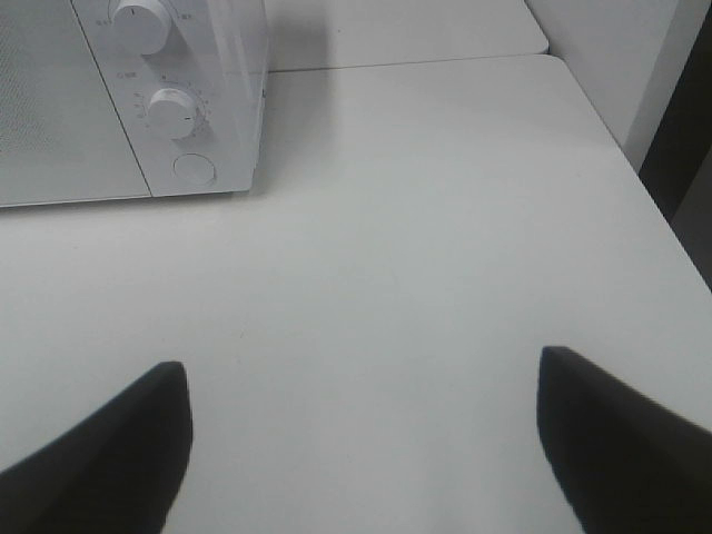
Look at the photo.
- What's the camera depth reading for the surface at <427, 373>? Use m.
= 0.398
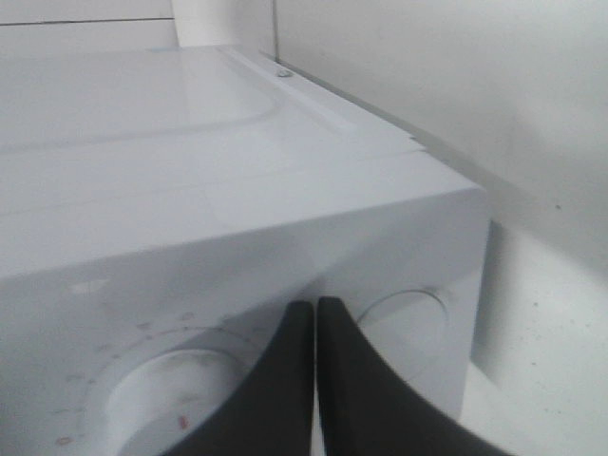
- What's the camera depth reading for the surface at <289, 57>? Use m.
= 0.319
